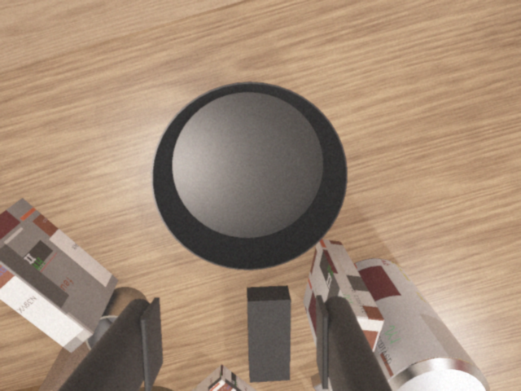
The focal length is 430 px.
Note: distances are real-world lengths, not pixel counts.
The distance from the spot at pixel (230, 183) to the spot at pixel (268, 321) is 110 millimeters.
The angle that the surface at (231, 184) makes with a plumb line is 90 deg.
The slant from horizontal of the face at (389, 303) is 90 deg.
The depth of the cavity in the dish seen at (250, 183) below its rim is 33 millimeters.
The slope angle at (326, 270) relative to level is 90 deg.
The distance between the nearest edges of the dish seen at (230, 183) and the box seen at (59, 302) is 71 millimeters.
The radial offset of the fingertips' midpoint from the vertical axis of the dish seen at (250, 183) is 11 millimeters.
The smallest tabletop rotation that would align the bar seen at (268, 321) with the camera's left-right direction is 89 deg.
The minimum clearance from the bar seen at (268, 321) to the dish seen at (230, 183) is 37 millimeters.
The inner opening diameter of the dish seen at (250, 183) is 124 millimeters.
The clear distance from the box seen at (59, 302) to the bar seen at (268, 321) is 99 millimeters.
